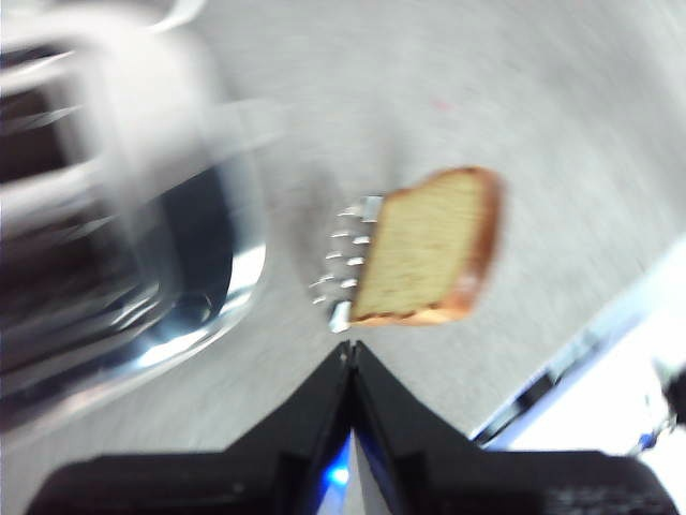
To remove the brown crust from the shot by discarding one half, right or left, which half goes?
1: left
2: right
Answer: 2
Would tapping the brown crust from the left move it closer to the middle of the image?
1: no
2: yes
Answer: 1
